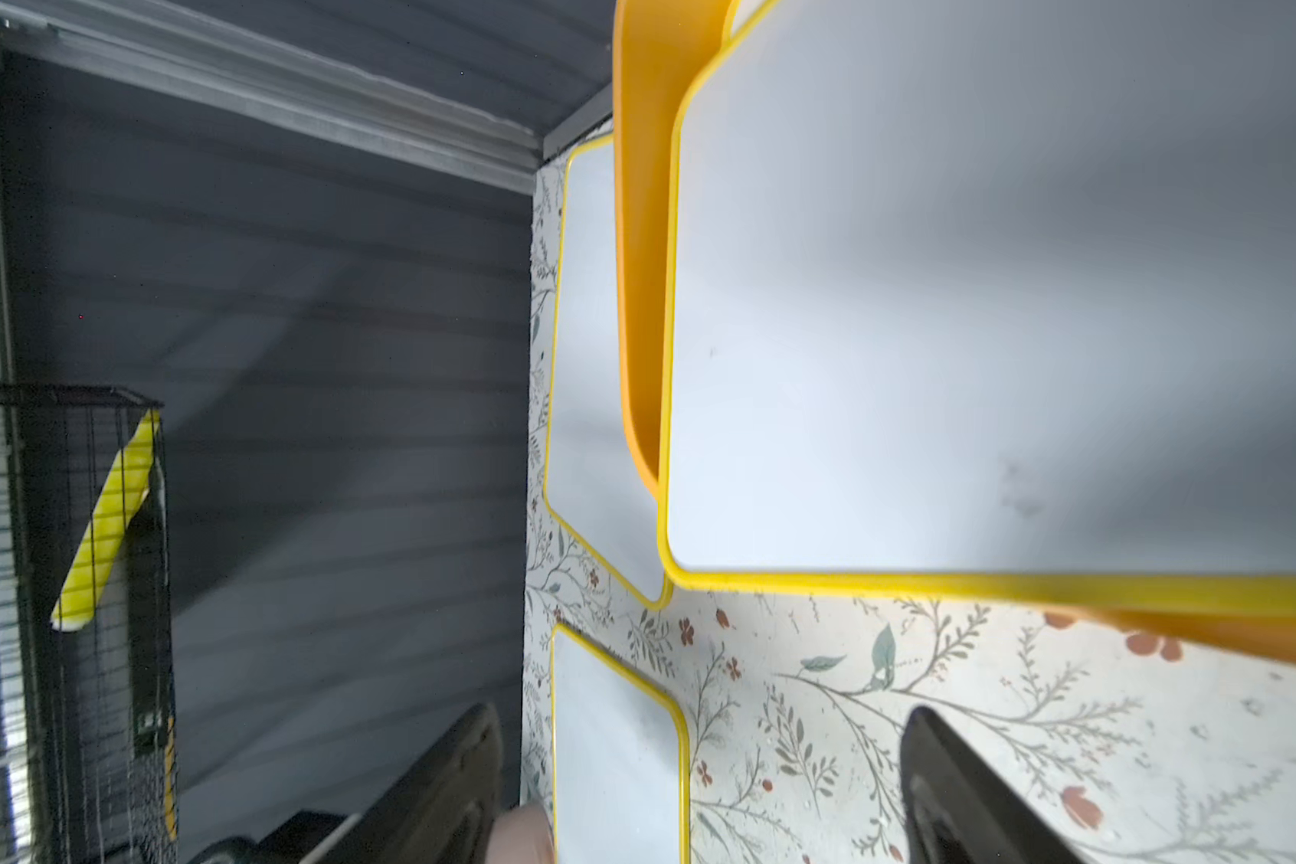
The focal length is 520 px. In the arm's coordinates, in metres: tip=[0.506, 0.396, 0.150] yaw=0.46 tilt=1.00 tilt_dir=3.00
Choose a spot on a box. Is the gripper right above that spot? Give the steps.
Box: pixel (636, 269)
Spot straight below the gripper: (1014, 612)
Error right in the picture ≈ -0.128 m
Error up in the picture ≈ 0.129 m
Picture right, in the arm's axes = (cos(yaw), sin(yaw)) = (cos(0.46), sin(0.46)) = (0.896, 0.444)
Picture up, in the arm's axes = (-sin(yaw), cos(yaw)) = (-0.444, 0.896)
Move = error right × picture right + error up × picture up = -0.128 × (0.896, 0.444) + 0.129 × (-0.444, 0.896) = (-0.172, 0.059) m
Target = tip + move = (0.506, 0.396) + (-0.172, 0.059) = (0.334, 0.455) m
Distance to move = √((-0.172)² + 0.059²) = 0.182 m
Lined up (within 0.02 m)? 0.182 ≥ 0.02, so no
